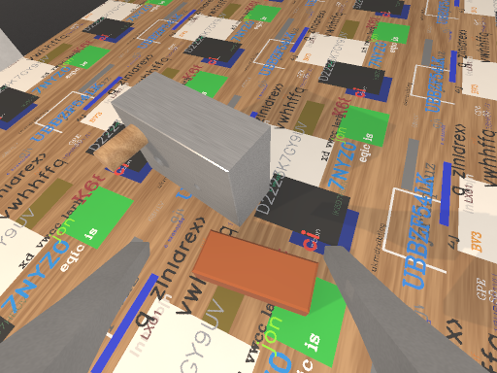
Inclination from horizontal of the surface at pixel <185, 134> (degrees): 0
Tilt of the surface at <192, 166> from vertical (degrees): 0
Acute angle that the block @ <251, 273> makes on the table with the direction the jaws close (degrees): 19
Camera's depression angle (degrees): 57
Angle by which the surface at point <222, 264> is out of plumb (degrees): 90
